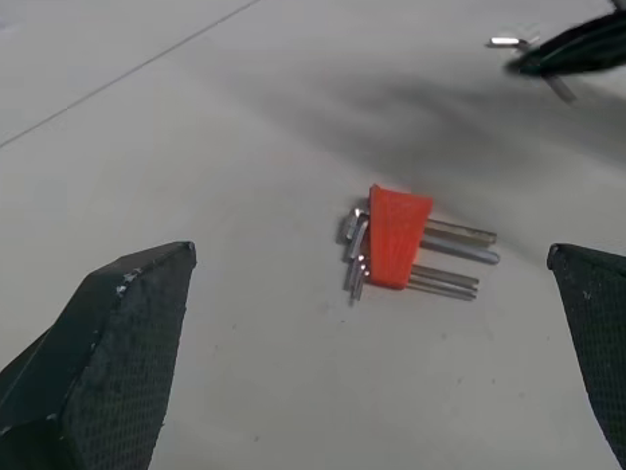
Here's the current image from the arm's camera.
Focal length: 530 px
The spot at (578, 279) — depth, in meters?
0.092
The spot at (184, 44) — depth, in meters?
0.334
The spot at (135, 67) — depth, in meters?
0.314
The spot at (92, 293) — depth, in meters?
0.074
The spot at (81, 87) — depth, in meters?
0.296
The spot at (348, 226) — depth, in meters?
0.239
